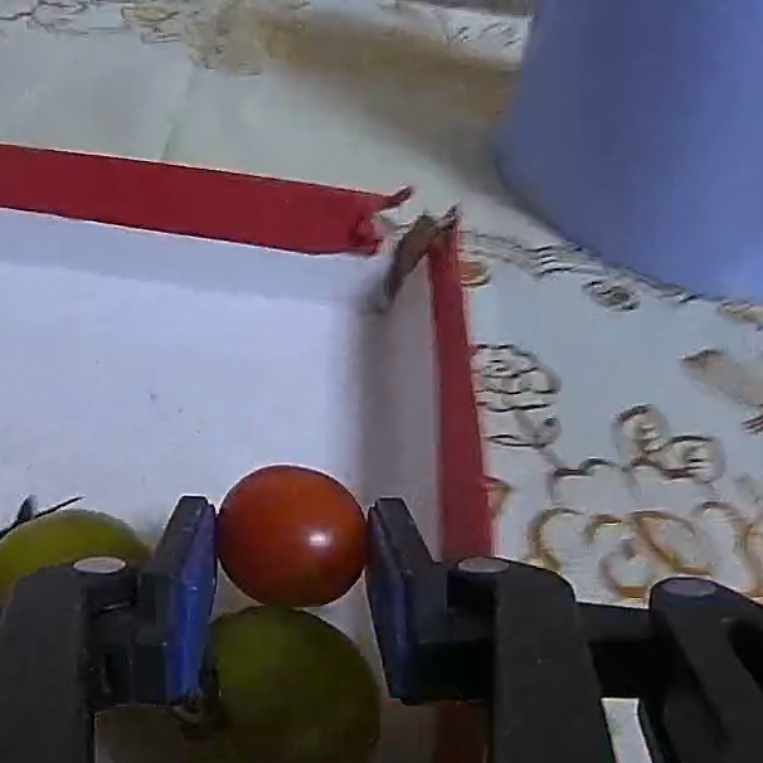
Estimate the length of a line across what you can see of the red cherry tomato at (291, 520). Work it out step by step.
Real size ~ 2.0 cm
Opposite edges: (291, 466), (291, 606)
Apparent size = 606 - 466 = 140 px
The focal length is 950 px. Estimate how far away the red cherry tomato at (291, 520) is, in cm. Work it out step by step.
Depth = focal length * real size / apparent size = 950 * 2.0 / 140 = 13.6 cm
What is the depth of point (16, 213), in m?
0.249
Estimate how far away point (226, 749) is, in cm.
11.8
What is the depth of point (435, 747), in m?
0.135
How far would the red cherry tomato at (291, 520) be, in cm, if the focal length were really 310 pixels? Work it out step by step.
Depth = focal length * real size / apparent size = 310 * 2.0 / 140 = 4.4 cm
